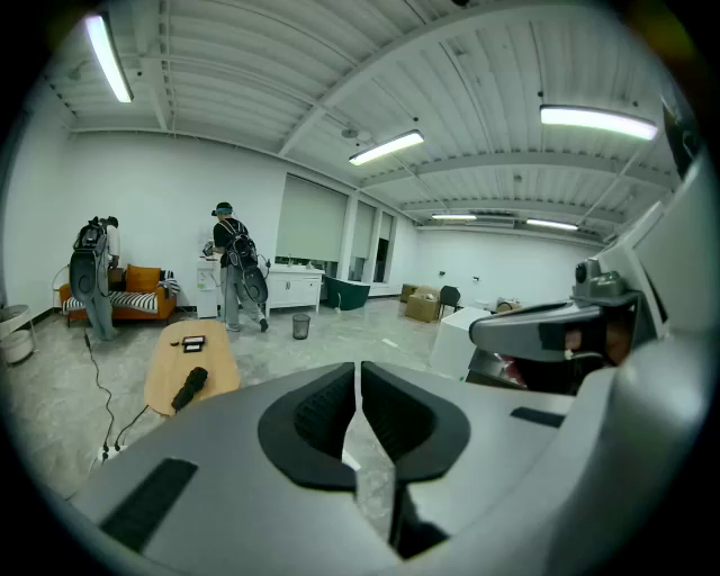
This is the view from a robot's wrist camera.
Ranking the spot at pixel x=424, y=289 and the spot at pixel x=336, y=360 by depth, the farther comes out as the spot at pixel x=424, y=289.
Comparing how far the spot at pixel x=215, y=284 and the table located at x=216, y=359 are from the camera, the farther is the spot at pixel x=215, y=284.
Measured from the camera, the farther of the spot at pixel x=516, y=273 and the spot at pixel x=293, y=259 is the spot at pixel x=516, y=273.
